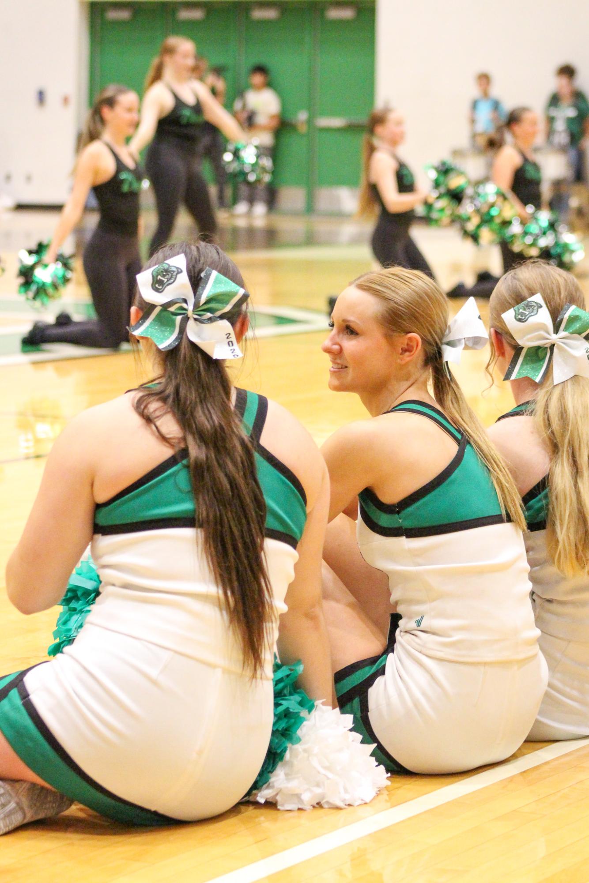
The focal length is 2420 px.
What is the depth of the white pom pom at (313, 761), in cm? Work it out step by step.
Opposite edges: (349, 714), (281, 810)
True size ≈ 18.5 cm
Size in the image = sqrt((349 - 281)^2 + (810 - 714)^2) = 118 px
Distance from the camera = focal length * true size / size in the image = 2420 * 18.5 / 118 = 379.4 cm
